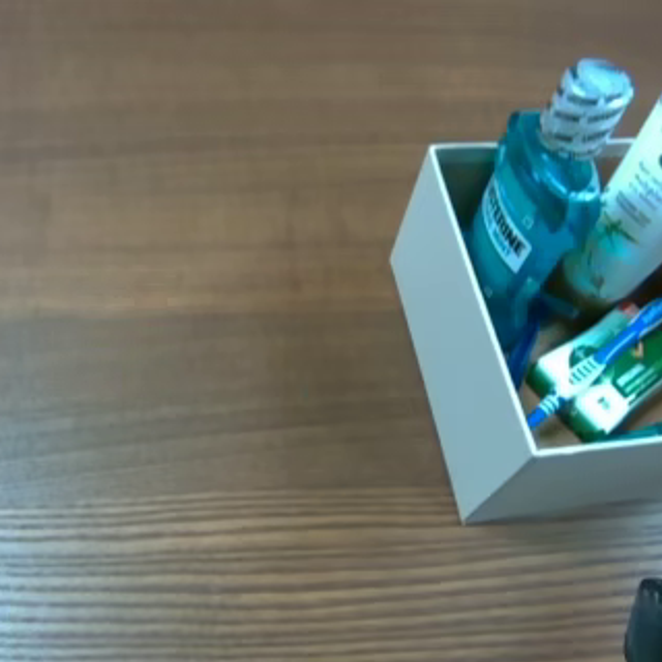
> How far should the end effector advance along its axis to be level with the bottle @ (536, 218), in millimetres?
260mm
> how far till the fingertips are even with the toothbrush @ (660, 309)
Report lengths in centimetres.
32cm
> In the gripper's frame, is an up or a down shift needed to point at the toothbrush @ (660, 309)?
down
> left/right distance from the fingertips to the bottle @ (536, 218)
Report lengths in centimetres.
11cm to the right
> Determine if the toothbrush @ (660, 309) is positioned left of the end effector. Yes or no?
no
